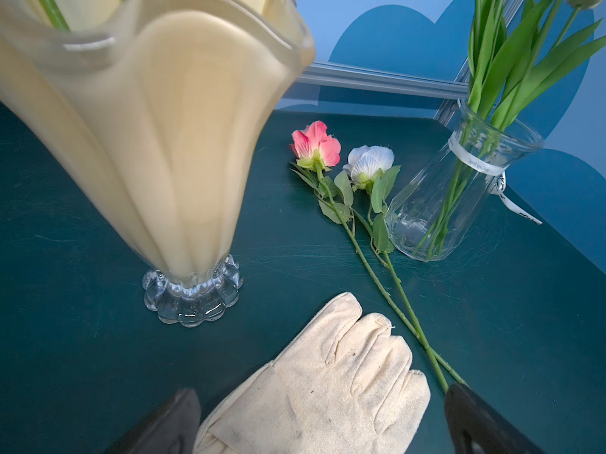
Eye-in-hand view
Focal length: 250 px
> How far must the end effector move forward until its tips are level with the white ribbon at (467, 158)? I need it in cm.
22 cm
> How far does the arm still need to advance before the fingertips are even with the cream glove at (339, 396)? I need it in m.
0.08 m
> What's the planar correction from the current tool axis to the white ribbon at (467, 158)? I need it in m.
right: 0.15 m, up: 0.04 m
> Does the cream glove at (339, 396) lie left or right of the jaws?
right
